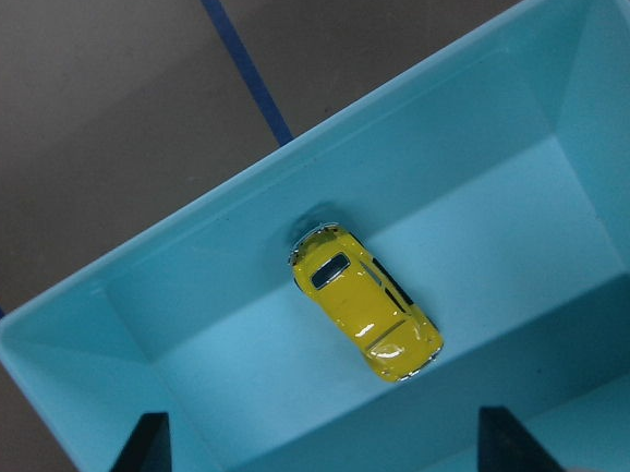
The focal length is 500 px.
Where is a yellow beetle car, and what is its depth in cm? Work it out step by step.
Position in the image: (338, 273)
Edge pixels: (304, 236), (421, 366)
Size in the image = √((421 − 304)² + (366 − 236)²) = 175 px
Physical size ≈ 10.4 cm
Depth = focal length × physical size ÷ size in the image = 500 × 10.4 ÷ 175 = 29.7 cm
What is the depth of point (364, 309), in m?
0.288
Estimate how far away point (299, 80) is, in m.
0.309
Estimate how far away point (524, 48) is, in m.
0.274
